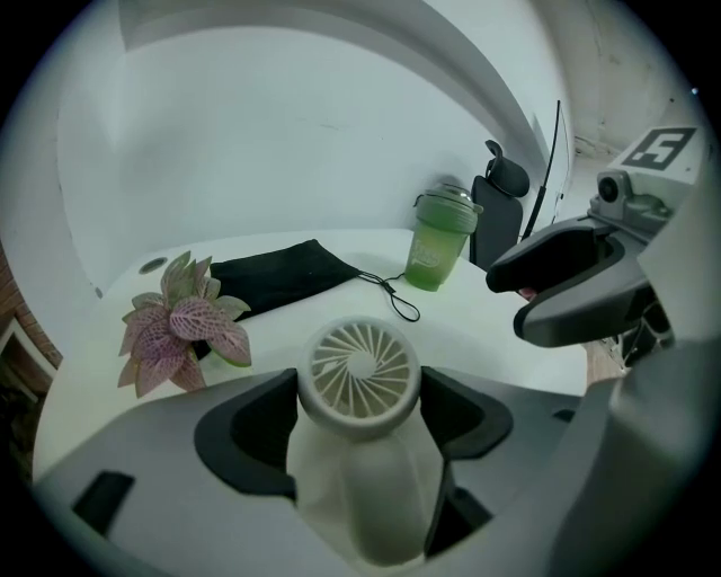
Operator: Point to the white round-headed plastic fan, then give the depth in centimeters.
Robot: column 363, row 378, 8 cm
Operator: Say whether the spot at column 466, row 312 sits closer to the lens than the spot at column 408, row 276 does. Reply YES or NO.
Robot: YES.
